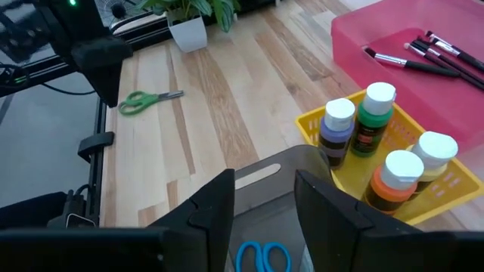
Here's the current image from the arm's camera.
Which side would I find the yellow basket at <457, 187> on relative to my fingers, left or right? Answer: Right
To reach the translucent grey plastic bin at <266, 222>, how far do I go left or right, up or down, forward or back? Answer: 1.7 centimetres to the right / 13.9 centimetres down / 13.7 centimetres forward
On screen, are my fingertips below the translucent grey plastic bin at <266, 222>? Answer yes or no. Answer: No
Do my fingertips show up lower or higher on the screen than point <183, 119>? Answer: Lower
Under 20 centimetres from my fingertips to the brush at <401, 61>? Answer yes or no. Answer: No
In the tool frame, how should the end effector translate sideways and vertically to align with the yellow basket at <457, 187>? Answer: 19.6 centimetres to the right / 7.2 centimetres down
